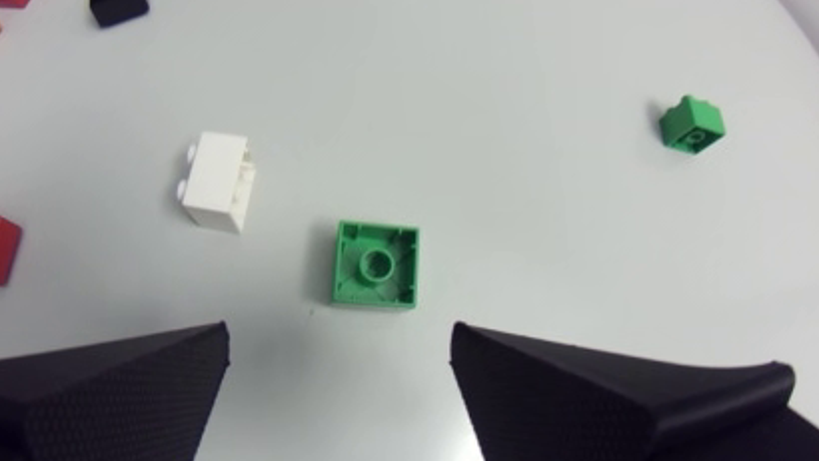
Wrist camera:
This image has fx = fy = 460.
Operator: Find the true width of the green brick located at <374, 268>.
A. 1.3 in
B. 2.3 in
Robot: A
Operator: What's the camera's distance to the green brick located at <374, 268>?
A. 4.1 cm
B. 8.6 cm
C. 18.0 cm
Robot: C
